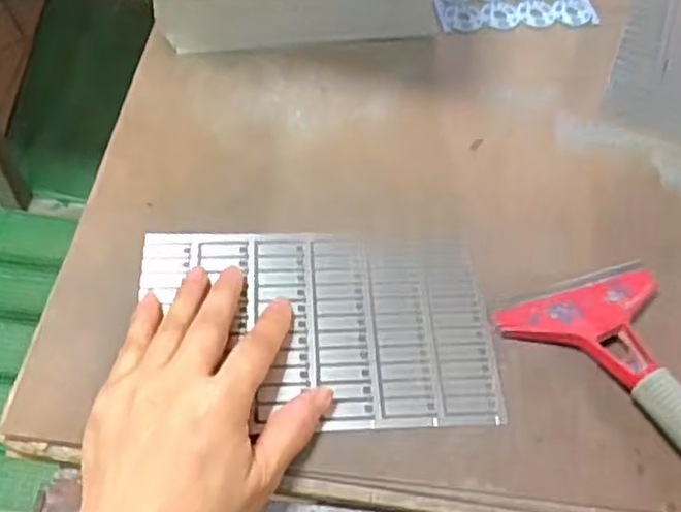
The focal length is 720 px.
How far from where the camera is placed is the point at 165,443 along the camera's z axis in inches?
12.35

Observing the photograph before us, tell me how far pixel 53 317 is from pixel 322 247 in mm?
154

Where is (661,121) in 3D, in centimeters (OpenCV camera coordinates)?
(22.2, -9.3, 49.4)

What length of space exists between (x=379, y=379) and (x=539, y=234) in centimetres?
14.3

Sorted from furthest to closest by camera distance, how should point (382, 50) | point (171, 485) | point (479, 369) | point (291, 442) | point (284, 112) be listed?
point (382, 50) > point (284, 112) > point (479, 369) > point (291, 442) > point (171, 485)

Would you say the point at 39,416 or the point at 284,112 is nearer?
the point at 39,416

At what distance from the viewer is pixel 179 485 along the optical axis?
0.308m

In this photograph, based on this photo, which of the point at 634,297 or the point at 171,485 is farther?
the point at 634,297

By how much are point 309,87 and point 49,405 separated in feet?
0.883

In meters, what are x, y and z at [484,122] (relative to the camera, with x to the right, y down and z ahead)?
(0.099, -0.092, 0.491)

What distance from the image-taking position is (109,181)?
43.6cm

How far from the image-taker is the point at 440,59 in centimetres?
52.8

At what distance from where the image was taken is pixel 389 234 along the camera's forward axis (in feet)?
1.410

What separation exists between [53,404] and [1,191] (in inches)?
36.16

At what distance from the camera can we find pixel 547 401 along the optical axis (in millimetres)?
377

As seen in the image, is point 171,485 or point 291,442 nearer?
point 171,485

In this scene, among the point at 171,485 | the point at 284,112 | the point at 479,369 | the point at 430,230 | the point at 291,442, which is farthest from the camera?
the point at 284,112

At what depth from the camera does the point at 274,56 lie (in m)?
0.516

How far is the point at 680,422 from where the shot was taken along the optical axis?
1.157ft

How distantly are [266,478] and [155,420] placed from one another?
57mm

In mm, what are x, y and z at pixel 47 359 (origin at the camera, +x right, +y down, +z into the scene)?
(-152, 54, 373)

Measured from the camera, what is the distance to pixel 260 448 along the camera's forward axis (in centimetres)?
33.4

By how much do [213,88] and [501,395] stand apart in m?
0.279
